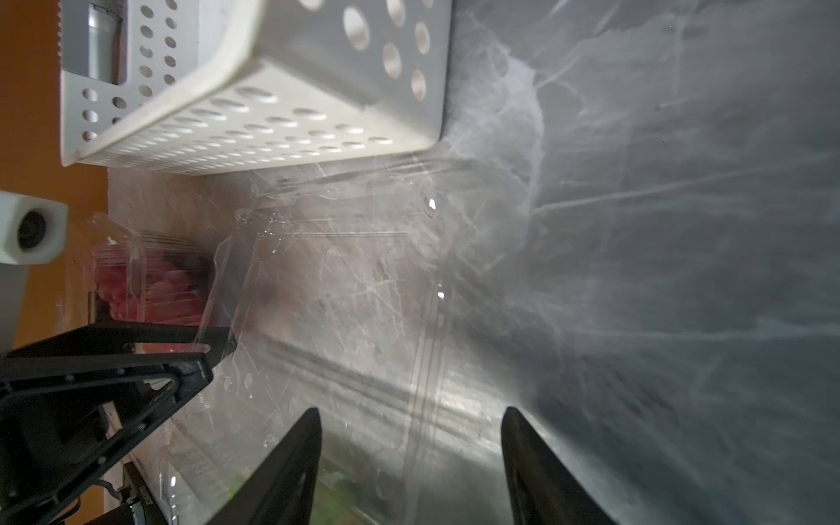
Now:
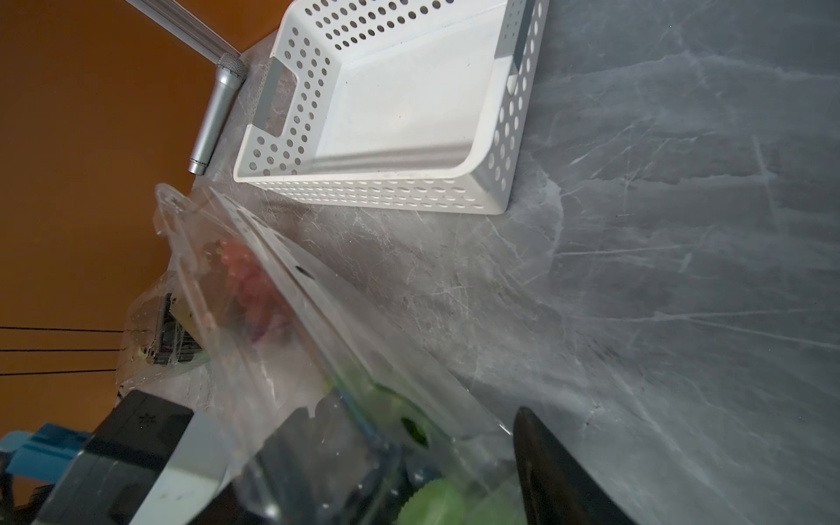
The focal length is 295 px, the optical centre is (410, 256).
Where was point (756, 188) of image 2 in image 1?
out of view
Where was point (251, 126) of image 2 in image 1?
[65, 75]
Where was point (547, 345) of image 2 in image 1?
[532, 382]
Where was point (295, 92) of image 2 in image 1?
[130, 7]
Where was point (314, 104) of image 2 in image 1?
[171, 23]
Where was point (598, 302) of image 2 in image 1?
[625, 301]
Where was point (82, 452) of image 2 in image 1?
moved
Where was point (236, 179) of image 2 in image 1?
[63, 161]
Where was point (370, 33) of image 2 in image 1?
out of view
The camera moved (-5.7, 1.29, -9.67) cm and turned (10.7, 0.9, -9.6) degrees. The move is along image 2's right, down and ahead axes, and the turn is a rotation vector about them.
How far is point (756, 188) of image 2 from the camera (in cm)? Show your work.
In image 1: out of view, so can't triangulate
Depth by eye ≈ 15.5 cm
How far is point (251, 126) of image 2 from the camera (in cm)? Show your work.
In image 1: (65, 75)
Lens distortion: small, but non-square pixels can throw off triangulation
Depth by eye ≈ 33.0 cm
